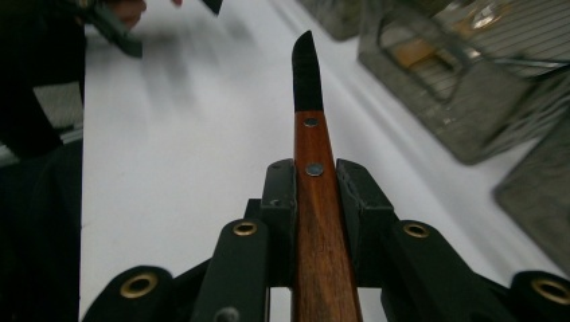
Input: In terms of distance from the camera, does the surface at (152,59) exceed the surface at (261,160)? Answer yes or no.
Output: Yes.
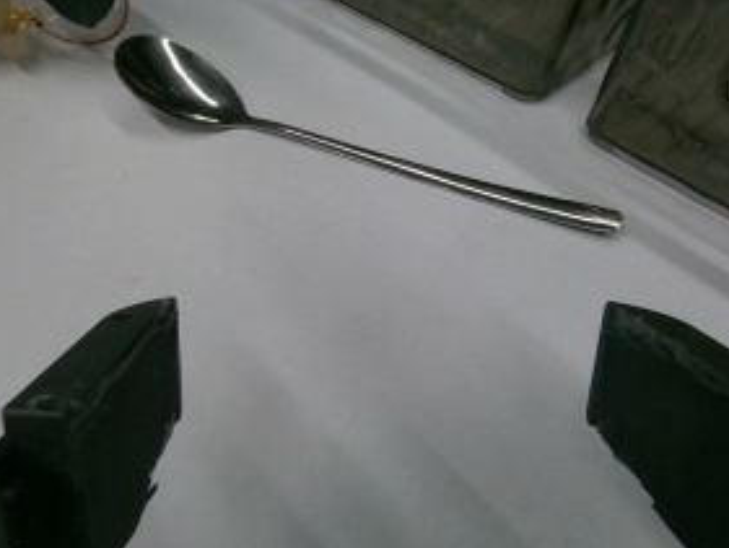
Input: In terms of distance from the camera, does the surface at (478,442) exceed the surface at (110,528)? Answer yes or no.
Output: Yes.
